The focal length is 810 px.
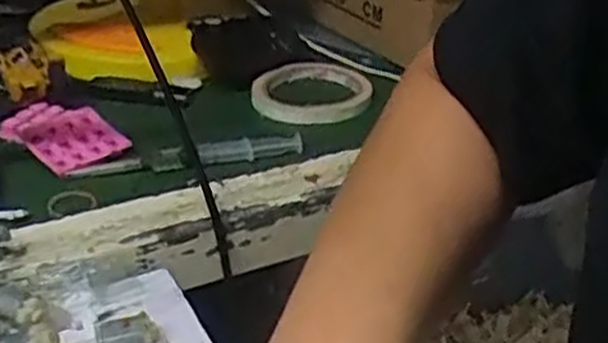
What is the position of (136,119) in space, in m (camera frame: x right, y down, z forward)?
(-0.128, -0.039, 0.631)

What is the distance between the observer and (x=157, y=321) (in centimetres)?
43.4

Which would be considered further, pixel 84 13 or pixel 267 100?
pixel 84 13

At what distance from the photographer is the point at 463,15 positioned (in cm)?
37.8

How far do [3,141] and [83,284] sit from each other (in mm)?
198

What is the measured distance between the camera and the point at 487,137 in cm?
36.4

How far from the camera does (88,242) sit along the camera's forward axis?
0.478m

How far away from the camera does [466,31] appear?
0.370m

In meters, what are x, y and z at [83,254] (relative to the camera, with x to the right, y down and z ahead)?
(-0.126, 0.047, 0.470)

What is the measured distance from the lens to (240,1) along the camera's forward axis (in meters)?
0.918

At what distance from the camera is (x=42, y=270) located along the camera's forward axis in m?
0.460

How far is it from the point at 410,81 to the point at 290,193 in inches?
5.71

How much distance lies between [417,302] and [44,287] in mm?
239

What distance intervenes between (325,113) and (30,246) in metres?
0.268

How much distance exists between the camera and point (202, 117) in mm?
657

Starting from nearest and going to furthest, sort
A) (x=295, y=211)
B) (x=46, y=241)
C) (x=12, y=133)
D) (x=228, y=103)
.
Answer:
(x=46, y=241) < (x=295, y=211) < (x=12, y=133) < (x=228, y=103)

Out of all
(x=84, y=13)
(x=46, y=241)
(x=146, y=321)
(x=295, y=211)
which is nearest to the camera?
(x=146, y=321)

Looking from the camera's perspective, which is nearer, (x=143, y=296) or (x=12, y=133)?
(x=143, y=296)

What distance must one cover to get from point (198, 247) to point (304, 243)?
0.077 meters

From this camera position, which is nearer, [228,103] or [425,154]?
[425,154]

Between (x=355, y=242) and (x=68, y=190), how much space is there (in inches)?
11.23

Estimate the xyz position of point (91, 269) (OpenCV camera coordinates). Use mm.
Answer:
(-120, 55, 463)

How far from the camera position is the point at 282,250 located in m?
0.535
